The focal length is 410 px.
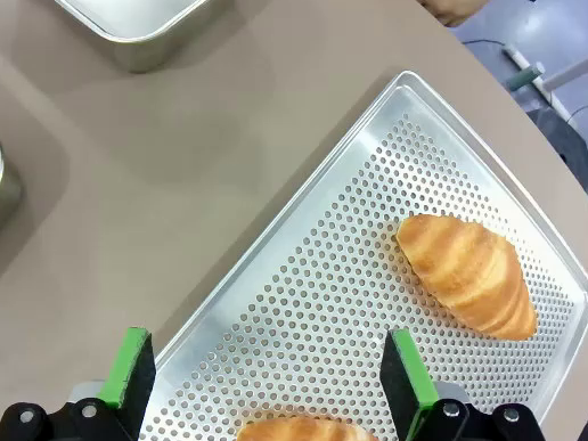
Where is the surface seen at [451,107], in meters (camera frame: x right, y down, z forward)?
(0.129, -0.090, 0.310)

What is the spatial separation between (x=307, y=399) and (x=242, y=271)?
9.9cm

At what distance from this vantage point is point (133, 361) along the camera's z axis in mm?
107

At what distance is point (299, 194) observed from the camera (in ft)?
0.879

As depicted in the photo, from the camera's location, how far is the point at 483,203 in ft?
1.045

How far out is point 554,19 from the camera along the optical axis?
1.648 meters

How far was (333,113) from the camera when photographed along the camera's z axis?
11.62 inches

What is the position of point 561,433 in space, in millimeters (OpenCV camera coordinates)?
(276, 219, 320)

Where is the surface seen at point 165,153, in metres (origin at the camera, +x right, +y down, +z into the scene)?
(-0.085, -0.044, 0.262)

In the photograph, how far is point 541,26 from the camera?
1606mm

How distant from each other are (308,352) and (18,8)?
1.121ft

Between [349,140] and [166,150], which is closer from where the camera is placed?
[166,150]

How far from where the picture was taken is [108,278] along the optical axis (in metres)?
0.244

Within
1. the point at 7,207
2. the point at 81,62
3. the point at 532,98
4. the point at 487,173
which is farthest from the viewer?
the point at 532,98

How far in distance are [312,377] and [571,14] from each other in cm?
244.3

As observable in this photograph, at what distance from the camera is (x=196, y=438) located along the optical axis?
0.243 meters

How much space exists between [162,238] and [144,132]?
0.072 metres

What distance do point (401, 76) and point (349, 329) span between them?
7.68 inches

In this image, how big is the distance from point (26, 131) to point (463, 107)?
13.52 inches

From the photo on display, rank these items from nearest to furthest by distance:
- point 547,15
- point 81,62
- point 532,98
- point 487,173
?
point 81,62 < point 487,173 < point 532,98 < point 547,15

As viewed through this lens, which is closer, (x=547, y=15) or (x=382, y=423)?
(x=382, y=423)

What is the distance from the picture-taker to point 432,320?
29.3 centimetres

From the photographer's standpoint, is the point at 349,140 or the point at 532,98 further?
the point at 532,98
